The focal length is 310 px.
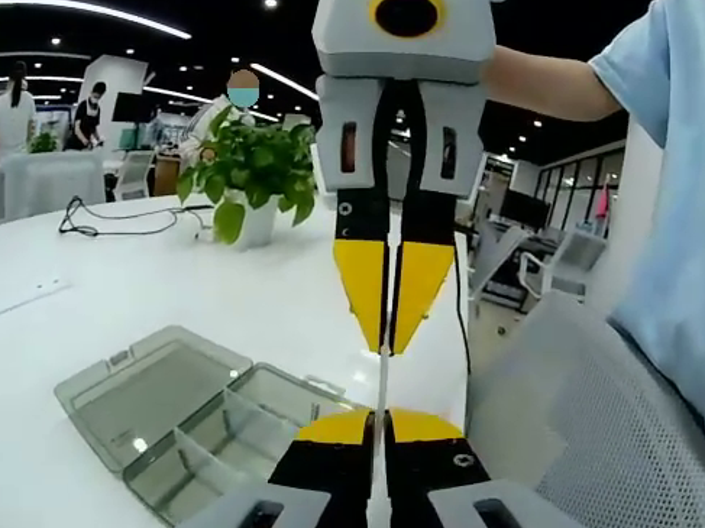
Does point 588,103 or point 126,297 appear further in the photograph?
point 126,297

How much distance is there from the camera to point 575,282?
6.342ft

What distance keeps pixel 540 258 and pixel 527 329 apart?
104.93 inches

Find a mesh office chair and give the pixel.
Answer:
(587, 420)

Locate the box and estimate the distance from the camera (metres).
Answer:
(196,414), 0.174 metres

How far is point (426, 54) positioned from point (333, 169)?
65mm

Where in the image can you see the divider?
(382, 369)

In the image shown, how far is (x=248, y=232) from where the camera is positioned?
25.48 inches

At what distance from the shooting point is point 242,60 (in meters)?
3.94

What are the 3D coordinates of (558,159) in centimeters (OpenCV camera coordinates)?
(401.2, -212.6, 479.9)

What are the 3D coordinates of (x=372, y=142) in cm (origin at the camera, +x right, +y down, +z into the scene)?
(0.8, -5.4, 12.7)

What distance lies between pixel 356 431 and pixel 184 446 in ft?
0.47

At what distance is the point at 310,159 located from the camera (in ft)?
2.14

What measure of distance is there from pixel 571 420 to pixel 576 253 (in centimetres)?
221.8

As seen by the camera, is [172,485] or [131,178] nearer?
[172,485]

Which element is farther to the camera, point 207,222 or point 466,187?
point 207,222

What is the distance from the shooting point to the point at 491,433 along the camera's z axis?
25.5cm

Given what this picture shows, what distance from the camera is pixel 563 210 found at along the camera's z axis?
4.46 metres

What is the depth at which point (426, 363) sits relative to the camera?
0.38 meters

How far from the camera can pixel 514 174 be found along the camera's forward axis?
17.480 feet
